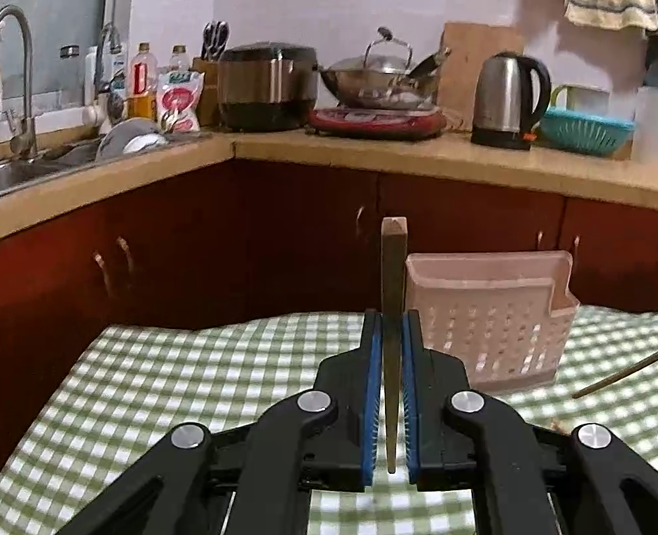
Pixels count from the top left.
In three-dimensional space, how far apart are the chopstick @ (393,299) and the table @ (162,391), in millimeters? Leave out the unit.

398

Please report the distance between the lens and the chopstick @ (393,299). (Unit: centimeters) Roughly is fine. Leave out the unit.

11

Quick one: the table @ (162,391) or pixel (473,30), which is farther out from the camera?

pixel (473,30)

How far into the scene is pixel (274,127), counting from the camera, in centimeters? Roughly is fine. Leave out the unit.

100

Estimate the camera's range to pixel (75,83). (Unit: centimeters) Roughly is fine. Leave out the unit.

102

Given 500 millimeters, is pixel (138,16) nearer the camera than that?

no

